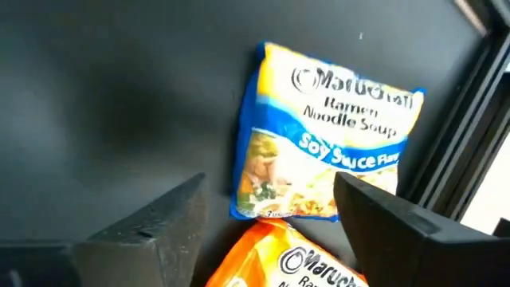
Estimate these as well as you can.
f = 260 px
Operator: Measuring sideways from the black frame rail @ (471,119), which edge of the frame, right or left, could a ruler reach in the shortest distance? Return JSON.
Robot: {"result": "right"}
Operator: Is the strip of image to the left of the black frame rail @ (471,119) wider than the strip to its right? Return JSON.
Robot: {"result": "yes"}
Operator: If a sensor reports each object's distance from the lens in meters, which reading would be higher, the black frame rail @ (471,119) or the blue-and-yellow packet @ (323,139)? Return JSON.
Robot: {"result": "the black frame rail"}
